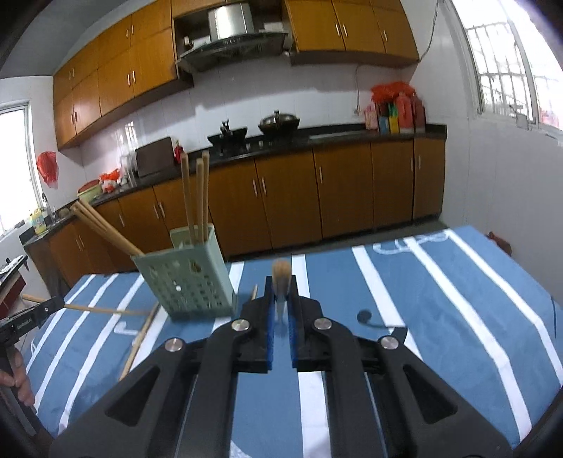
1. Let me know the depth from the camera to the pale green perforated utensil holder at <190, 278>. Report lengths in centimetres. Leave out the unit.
29.0
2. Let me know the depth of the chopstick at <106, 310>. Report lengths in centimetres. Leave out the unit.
35.1
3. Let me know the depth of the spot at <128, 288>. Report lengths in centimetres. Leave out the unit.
43.0
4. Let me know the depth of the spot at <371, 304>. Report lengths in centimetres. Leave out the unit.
30.7
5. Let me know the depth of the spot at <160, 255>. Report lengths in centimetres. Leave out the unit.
26.4
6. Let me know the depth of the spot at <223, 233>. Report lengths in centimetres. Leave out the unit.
154.4
